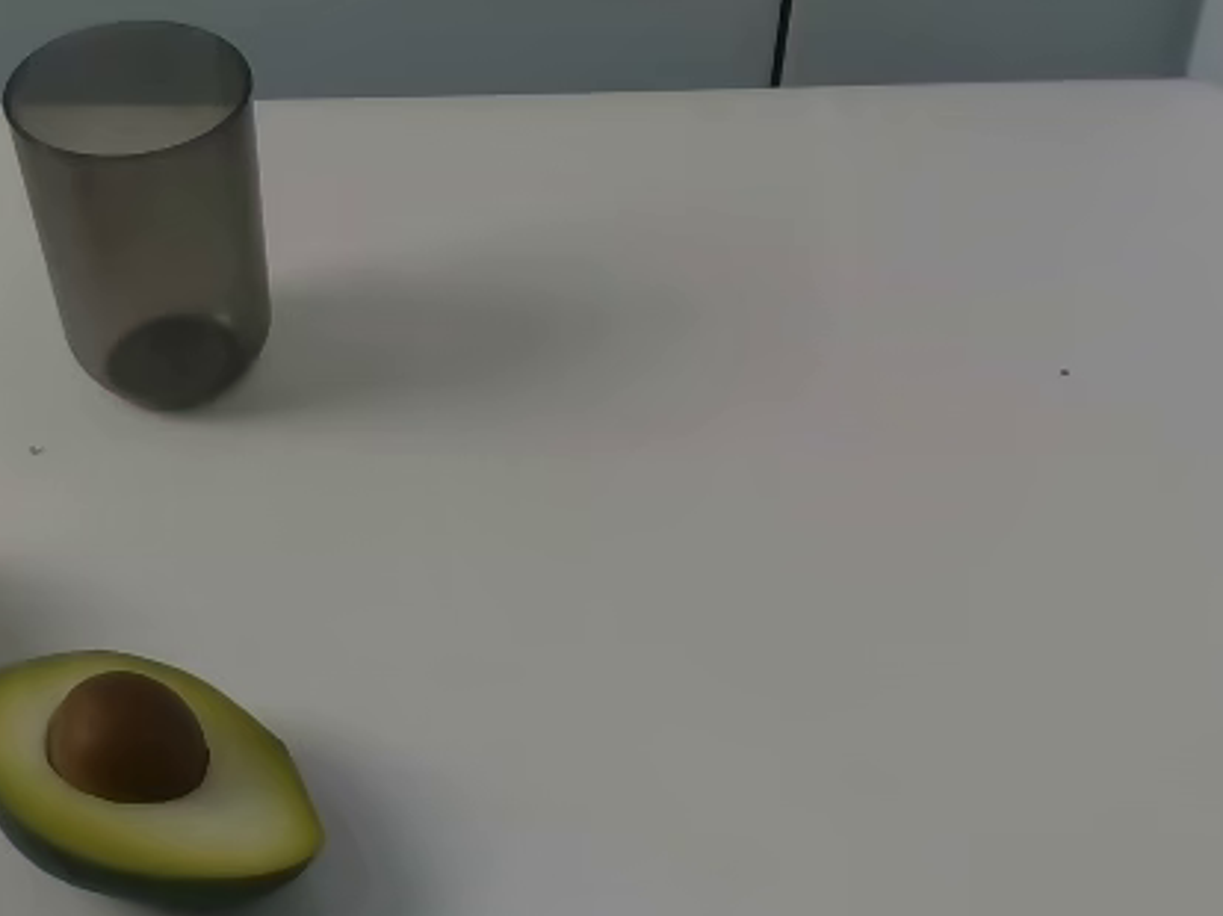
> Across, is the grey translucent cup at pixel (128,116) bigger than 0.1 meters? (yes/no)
No.
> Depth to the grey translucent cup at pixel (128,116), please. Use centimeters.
About 54.5 centimeters.
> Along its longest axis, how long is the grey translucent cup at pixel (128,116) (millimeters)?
About 115 millimeters.
